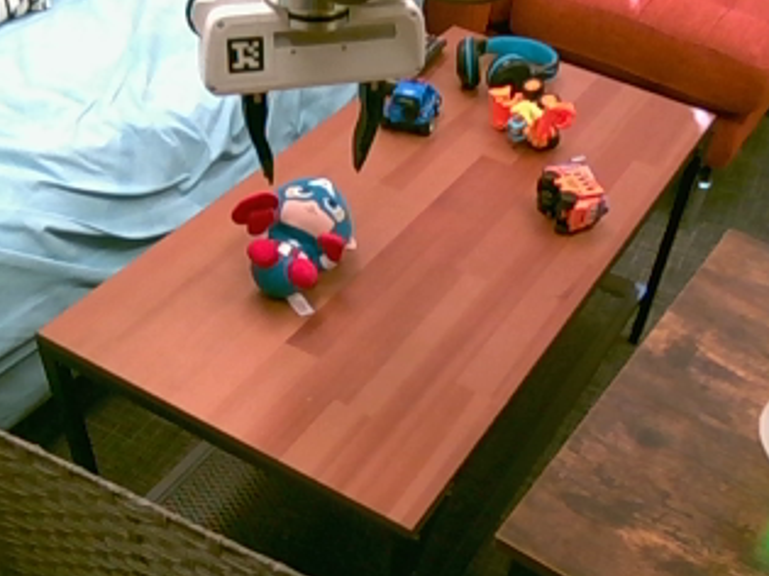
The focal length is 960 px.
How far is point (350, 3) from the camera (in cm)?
67.0
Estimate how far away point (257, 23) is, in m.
0.796
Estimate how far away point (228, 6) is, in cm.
78.8
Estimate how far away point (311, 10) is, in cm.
78.0
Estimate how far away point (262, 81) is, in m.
0.833
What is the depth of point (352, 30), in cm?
83.0
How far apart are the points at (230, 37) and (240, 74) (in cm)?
3.3
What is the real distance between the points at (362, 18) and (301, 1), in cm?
6.4
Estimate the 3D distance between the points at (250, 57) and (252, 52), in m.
0.005
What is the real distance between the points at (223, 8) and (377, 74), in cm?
14.8
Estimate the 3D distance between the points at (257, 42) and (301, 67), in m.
0.044
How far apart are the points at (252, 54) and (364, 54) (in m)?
0.100
